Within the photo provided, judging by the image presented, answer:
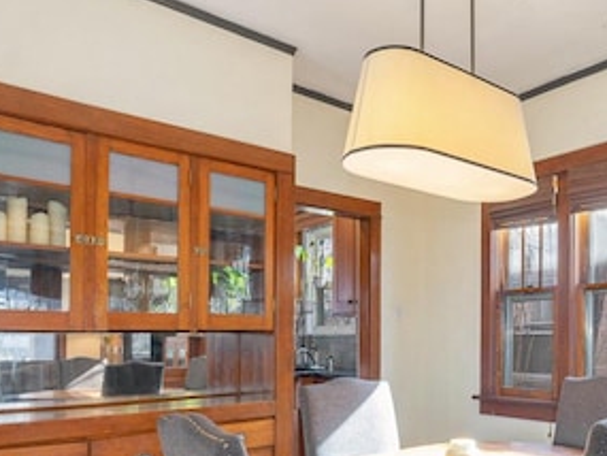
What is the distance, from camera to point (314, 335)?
5697mm

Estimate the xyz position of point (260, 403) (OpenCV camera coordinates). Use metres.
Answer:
(-0.21, 0.96, 3.17)

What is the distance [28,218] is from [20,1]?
92cm

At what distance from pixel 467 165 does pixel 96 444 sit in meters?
2.01

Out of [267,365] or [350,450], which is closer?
[350,450]

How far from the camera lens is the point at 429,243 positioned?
4.52 m

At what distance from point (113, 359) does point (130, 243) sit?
0.60 metres

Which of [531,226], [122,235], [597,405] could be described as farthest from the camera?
[531,226]

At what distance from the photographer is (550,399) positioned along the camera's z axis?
3.45m

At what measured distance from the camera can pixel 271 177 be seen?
3419mm

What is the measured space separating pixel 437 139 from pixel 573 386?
1488 millimetres

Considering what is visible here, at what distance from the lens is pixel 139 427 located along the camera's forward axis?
2.81 meters

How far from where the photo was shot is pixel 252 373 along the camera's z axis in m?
3.39

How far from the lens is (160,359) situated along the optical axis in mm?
3249

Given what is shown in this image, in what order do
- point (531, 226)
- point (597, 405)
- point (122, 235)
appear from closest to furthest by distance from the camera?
point (597, 405) < point (122, 235) < point (531, 226)

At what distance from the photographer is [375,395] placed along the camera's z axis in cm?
261

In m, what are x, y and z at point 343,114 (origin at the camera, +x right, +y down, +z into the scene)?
(0.33, -0.77, 4.30)

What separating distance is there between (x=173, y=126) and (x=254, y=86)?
1.89ft

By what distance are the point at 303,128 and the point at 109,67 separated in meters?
1.33

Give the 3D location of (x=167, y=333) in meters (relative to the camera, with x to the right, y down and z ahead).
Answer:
(-0.67, 0.57, 3.21)

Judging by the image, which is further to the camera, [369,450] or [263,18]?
[263,18]

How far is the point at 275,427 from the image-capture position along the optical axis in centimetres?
319

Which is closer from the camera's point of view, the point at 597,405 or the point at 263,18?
the point at 597,405
